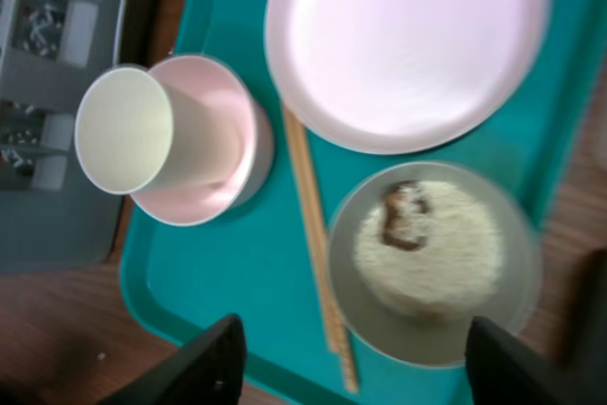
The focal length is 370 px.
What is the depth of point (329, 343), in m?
0.27
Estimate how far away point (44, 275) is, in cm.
35.5
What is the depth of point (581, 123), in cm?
22.5
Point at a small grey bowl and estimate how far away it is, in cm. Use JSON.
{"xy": [423, 343], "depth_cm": 22.4}
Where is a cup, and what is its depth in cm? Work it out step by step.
Location: (156, 144)
Endpoints: (149, 74), (162, 188)
Span in pixels = sqrt((162 - 149)**2 + (188 - 74)**2) = 115 px
Physical span ~ 6.7 cm
Depth = focal length * physical span / span in pixels = 370 * 6.7 / 115 = 21.6 cm
